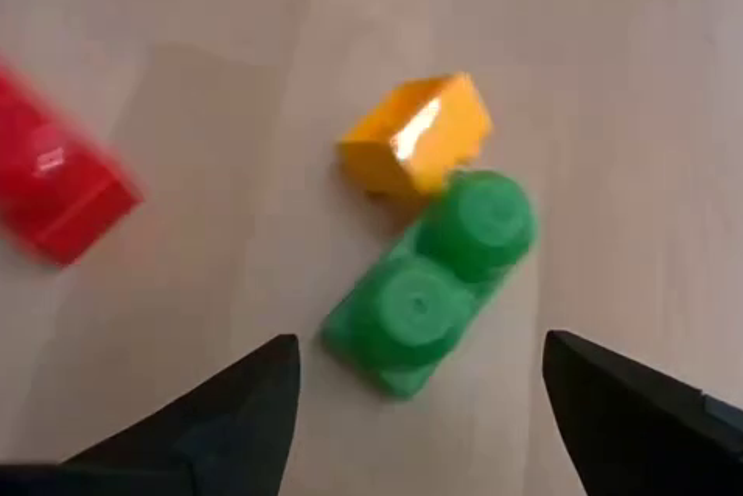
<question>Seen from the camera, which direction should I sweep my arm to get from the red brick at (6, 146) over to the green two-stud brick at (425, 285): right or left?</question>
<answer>right</answer>
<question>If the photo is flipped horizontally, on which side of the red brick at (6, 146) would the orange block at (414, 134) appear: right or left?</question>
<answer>left</answer>
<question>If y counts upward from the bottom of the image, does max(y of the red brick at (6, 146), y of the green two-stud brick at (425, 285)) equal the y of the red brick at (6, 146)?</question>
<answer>yes</answer>
